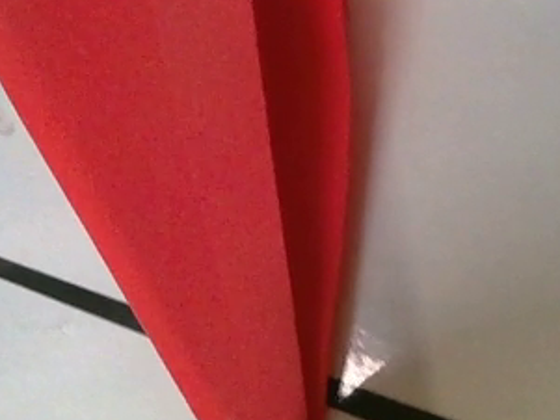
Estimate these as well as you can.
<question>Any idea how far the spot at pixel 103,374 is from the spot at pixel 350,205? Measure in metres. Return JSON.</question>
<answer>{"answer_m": 0.055}</answer>
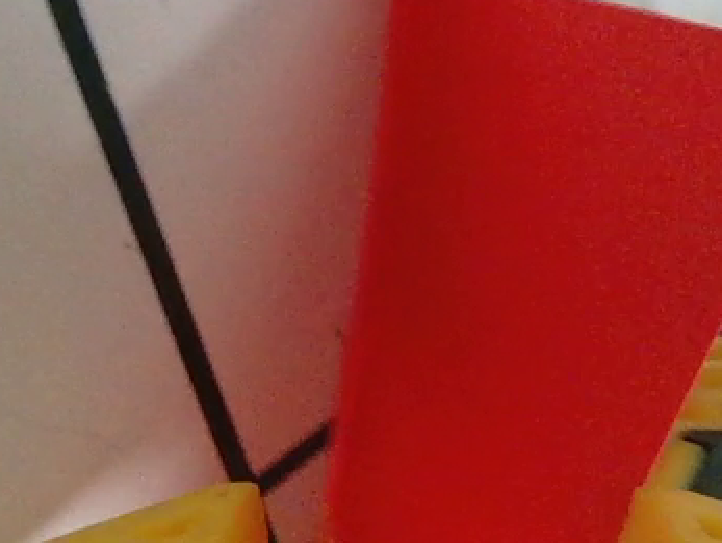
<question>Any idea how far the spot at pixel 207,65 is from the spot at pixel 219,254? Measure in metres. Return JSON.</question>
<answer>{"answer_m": 0.026}</answer>
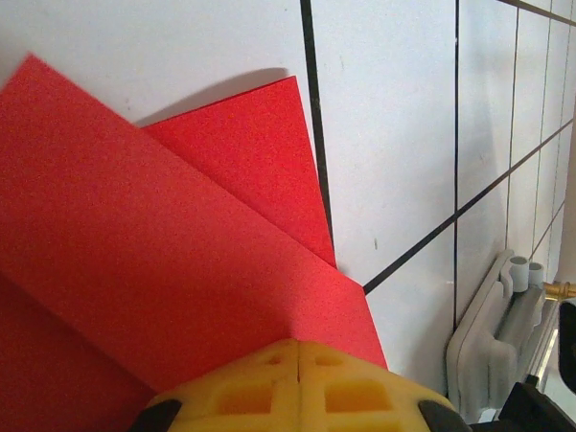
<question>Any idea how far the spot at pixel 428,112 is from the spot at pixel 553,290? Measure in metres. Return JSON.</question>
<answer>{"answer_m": 0.196}</answer>
